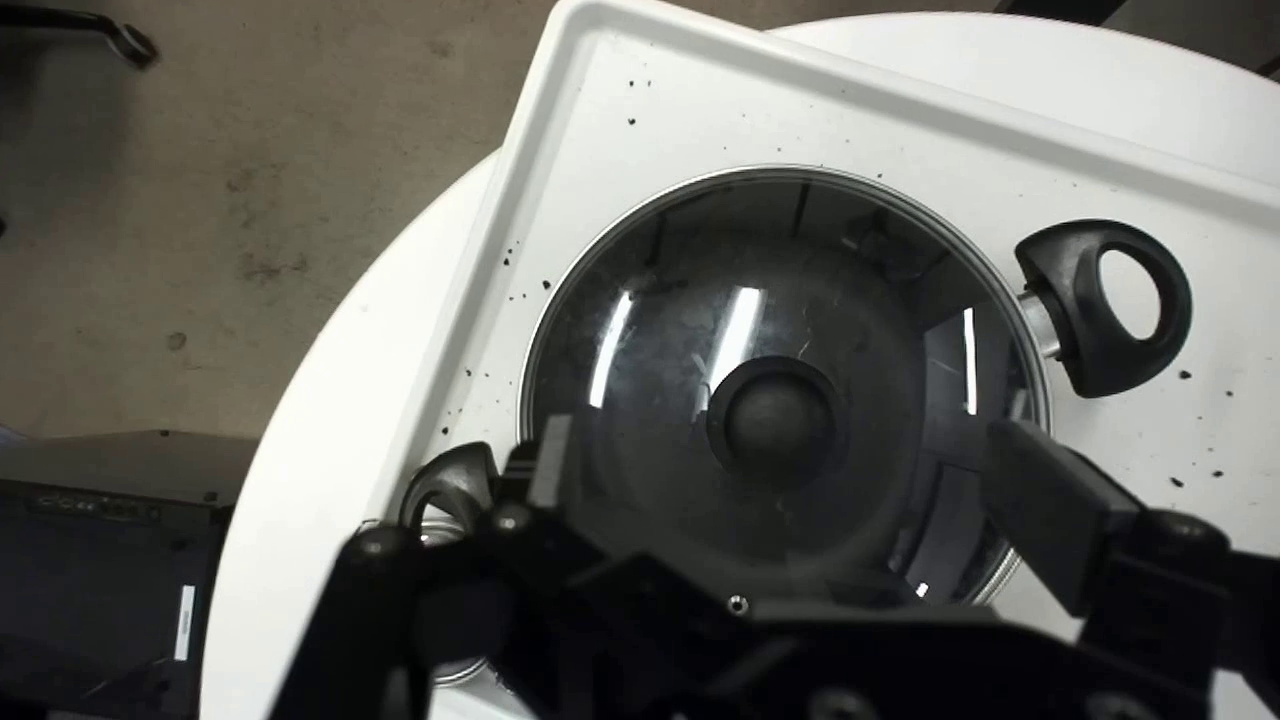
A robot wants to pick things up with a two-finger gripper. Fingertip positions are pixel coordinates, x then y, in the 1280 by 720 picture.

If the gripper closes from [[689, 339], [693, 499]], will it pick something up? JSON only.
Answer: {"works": false, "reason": "slips"}

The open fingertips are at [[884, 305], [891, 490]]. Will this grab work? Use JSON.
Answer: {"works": false, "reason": "misses"}

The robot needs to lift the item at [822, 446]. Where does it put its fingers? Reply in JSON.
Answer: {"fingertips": [[697, 378], [865, 469]]}

